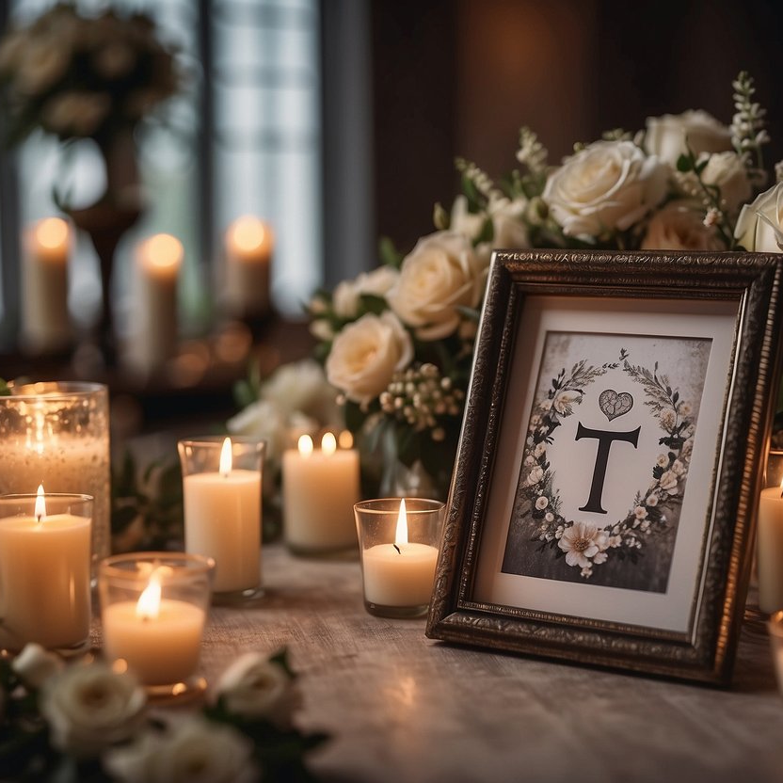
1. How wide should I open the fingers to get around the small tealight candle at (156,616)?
Just about 57 millimetres.
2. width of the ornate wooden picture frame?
I'd put it at 182 millimetres.
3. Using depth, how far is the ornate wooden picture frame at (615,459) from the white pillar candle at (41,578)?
Around 348 millimetres, point to point.
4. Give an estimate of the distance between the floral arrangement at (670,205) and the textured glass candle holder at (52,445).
It comes to 447 millimetres.
